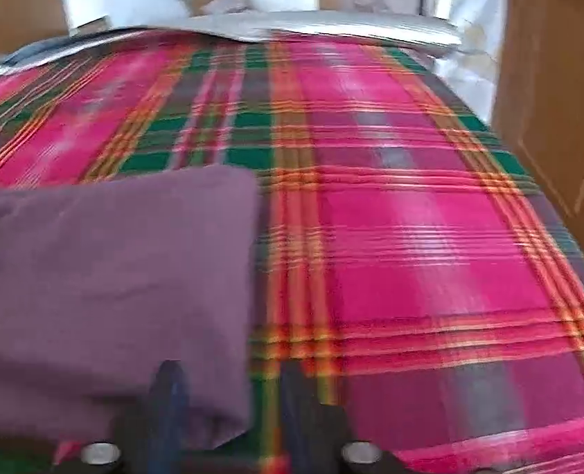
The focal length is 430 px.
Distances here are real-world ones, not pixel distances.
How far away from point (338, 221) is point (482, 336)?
102 millimetres

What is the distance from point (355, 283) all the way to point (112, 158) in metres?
0.218

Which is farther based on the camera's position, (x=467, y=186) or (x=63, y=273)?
(x=467, y=186)

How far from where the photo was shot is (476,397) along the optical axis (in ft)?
0.482

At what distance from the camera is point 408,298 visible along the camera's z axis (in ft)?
0.623

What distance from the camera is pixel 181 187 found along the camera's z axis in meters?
0.207

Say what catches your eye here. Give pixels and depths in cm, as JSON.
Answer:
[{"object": "purple garment", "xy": [98, 294], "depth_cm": 15.7}, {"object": "silver sheet", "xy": [341, 24], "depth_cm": 61.2}]

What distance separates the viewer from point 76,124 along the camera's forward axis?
1.228 feet

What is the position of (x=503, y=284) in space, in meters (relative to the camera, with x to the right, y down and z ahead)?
(0.108, 0.022, 0.197)

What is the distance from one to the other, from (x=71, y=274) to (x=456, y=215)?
21.1 centimetres

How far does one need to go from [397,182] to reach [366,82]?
0.222 m

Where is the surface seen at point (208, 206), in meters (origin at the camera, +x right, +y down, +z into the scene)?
(-0.039, -0.014, 0.197)

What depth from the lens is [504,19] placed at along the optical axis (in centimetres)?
151.4

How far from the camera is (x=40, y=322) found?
146mm

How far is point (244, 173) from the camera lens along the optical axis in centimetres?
22.4

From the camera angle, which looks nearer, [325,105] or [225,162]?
[225,162]

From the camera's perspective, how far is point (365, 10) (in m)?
1.587

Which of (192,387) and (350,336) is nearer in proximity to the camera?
(192,387)
